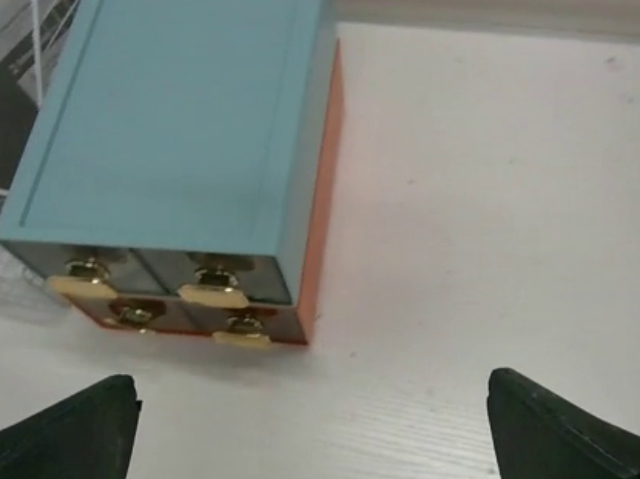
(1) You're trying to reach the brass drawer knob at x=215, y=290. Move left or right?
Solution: left
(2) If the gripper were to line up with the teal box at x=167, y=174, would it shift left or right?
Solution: left
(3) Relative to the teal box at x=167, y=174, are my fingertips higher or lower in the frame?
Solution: lower
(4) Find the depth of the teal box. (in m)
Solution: approximately 0.341m
